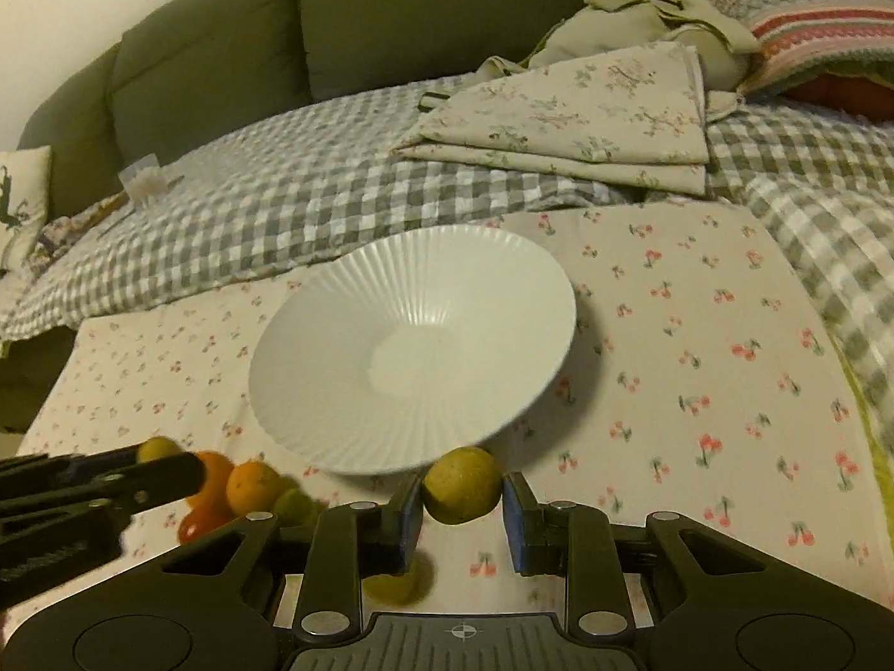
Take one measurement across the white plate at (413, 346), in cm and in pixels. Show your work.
Actual span ≈ 20.8 cm
Opposite edges: (254, 410), (570, 285)
Span in pixels = sqrt((570 - 254)^2 + (410 - 285)^2) = 340 px
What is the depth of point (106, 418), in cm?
37.2
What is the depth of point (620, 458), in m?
0.236
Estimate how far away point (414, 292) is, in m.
0.349
